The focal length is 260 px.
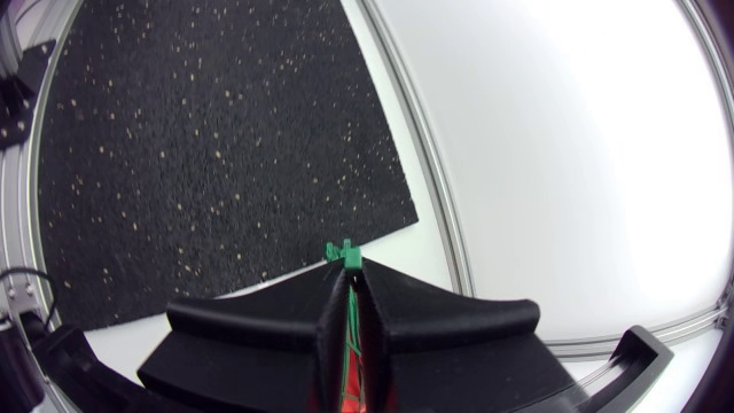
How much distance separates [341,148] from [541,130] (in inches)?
14.72

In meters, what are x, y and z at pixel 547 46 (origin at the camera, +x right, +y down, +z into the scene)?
(0.357, -0.275, 0.330)

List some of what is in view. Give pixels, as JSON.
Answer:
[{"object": "green cable tie", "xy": [342, 251]}]

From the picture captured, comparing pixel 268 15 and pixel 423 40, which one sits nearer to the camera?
pixel 268 15

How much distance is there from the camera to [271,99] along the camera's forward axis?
0.350 m

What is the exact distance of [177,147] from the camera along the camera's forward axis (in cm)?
25.3

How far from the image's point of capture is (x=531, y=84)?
380mm

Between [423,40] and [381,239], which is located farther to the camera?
[423,40]

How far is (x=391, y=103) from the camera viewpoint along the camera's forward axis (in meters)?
0.550

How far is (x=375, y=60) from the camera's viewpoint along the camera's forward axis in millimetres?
558

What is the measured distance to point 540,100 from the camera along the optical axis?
1.230 ft

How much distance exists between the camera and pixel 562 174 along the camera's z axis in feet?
1.217

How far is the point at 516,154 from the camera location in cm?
43.7

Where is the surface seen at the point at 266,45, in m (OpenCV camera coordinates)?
(-0.148, -0.245, 0.363)

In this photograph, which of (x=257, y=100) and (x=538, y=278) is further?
(x=538, y=278)

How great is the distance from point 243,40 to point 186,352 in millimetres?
436

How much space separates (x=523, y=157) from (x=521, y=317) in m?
0.496

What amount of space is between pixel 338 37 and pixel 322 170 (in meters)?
0.311
